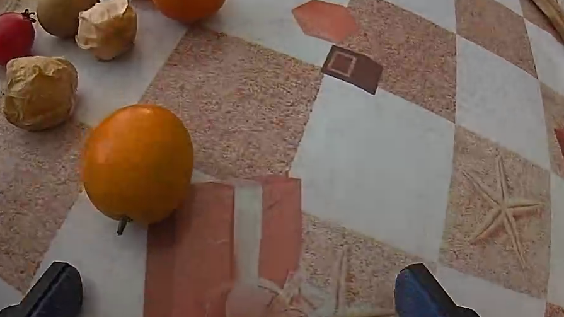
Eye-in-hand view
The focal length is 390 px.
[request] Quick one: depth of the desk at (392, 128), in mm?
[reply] 150
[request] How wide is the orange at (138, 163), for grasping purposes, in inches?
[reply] 1.4
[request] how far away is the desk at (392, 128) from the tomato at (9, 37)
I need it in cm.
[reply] 16.4
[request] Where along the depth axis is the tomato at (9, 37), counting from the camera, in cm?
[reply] 13.8
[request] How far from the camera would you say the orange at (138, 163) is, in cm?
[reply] 10.3
